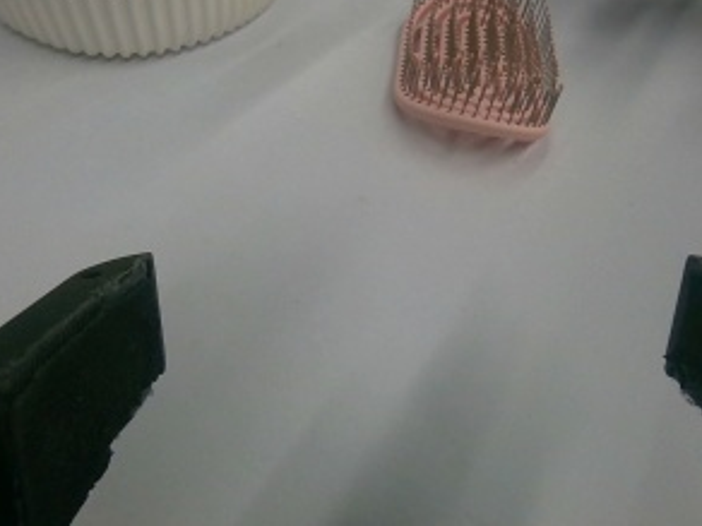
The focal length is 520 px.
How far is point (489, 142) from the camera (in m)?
0.234
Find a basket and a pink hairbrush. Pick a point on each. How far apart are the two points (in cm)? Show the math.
Basket: pixel (104, 3), depth: about 20.7 cm
Pink hairbrush: pixel (479, 87), depth: about 23.5 cm
Offset in the image plane: about 15.7 cm
Depth offset = 23.5 - 20.7 = 2.8 cm
Straight-line distance = sqrt(offset in the image plane^2 + depth offset^2) = sqrt(15.7^2 + 2.8^2) = 15.9 cm
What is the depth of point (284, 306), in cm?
16.9
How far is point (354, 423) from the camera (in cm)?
14.9
